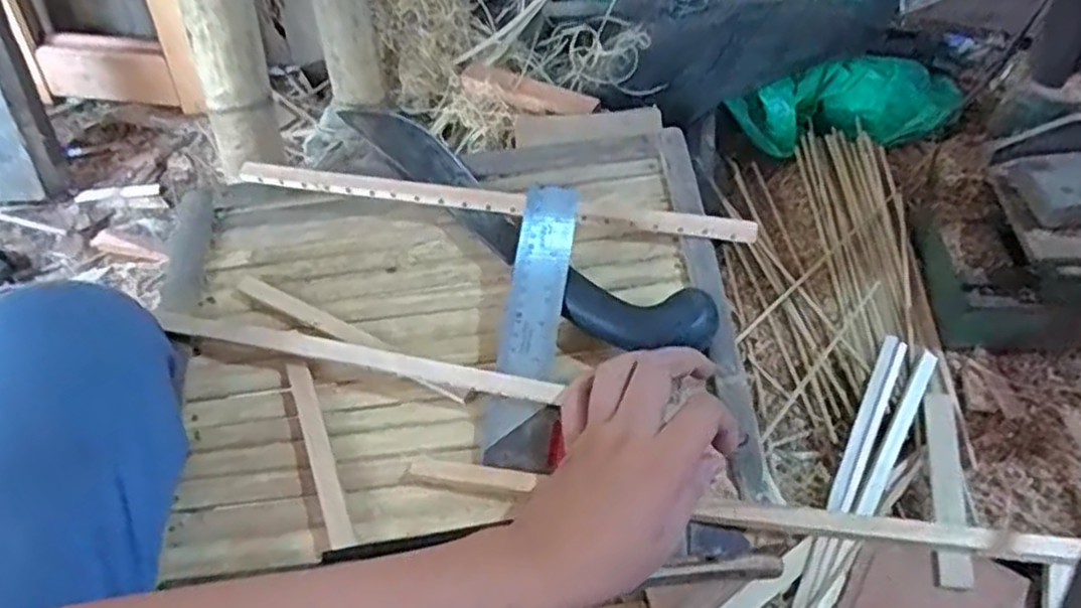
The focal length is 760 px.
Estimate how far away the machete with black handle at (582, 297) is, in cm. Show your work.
Opposite edges: (336, 113), (715, 337)
True span ~ 32.7 cm
Span in the image = sqrt((715 - 336)**2 + (337 - 113)**2) = 440 px
Depth = focal length * true span / span in the image = 760 * 32.7 / 440 = 56.5 cm
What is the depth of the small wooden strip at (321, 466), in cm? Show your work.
Opposite edges: (297, 363), (344, 546)
True span ~ 12.1 cm
Span in the image = sqrt((344 - 297)**2 + (546 - 363)**2) = 189 px
Depth = focal length * true span / span in the image = 760 * 12.1 / 189 = 48.7 cm
